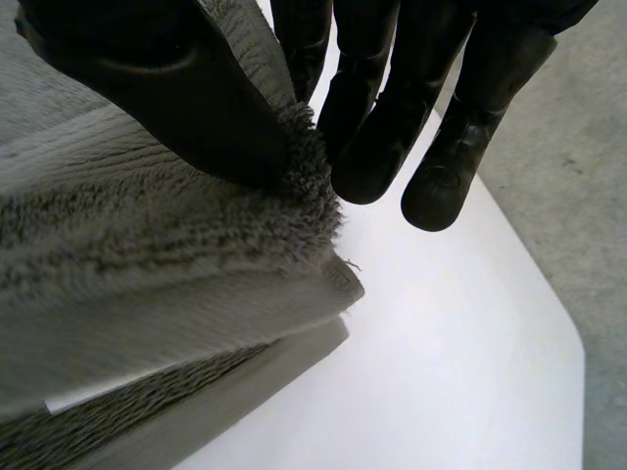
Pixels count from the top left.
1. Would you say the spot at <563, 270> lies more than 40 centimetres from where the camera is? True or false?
True
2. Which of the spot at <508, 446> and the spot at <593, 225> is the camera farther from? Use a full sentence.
Out of the spot at <508, 446> and the spot at <593, 225>, the one further from the camera is the spot at <593, 225>.
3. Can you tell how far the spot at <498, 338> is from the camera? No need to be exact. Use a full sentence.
By my estimate, the spot at <498, 338> is 37 centimetres from the camera.
